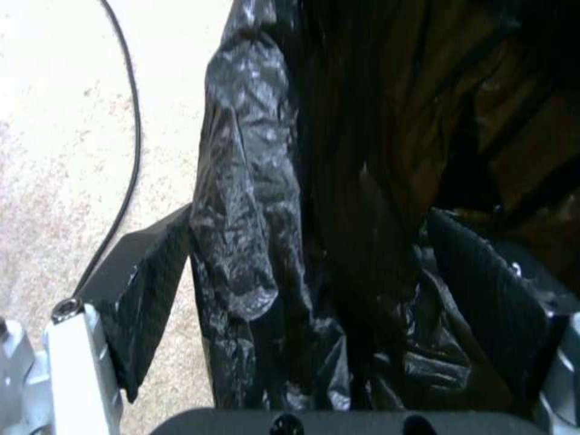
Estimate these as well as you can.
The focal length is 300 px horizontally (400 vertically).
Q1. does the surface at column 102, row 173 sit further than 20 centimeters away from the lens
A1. yes

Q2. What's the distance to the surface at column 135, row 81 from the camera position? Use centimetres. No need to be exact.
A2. 43

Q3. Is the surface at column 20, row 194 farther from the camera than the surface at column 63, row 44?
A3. no

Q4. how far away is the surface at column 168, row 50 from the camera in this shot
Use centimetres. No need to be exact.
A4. 44

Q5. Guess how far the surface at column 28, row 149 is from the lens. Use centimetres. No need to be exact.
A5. 42

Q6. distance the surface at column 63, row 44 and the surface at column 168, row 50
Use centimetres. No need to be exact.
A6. 18

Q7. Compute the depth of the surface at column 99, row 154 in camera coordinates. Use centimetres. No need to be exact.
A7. 40

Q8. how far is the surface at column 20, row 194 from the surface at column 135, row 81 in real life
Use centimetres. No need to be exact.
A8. 19

